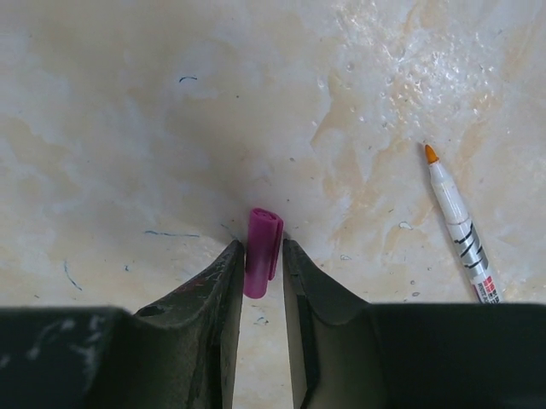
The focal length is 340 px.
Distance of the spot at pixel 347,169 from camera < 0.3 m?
yes
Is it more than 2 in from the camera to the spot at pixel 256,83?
yes
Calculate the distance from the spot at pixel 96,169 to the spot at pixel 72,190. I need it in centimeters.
~1.5 cm
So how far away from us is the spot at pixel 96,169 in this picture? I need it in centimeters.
Close to 13.6 cm.
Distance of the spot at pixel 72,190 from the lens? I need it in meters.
Around 0.140 m.
